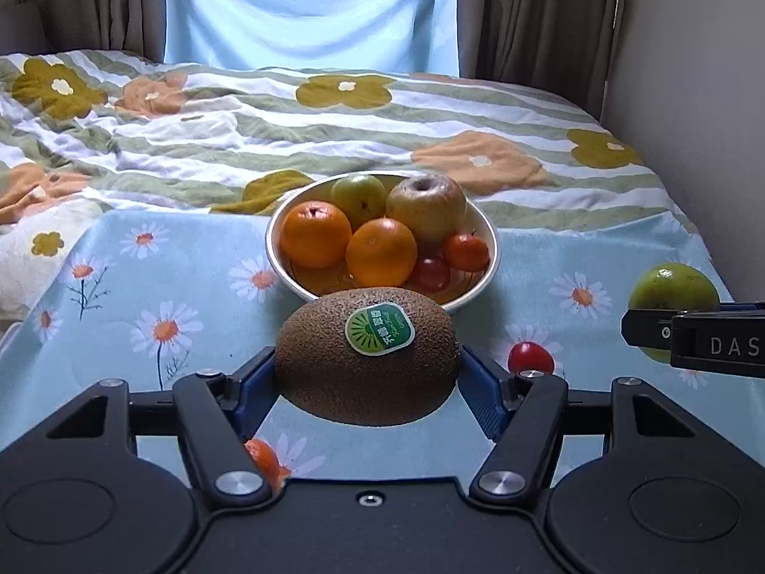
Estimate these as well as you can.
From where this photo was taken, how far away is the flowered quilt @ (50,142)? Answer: 91.5cm from the camera.
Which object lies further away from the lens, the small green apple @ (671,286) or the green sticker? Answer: The small green apple is further.
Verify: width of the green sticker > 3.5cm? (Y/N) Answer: N
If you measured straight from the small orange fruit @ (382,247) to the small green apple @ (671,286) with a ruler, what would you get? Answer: It's about 21.3cm.
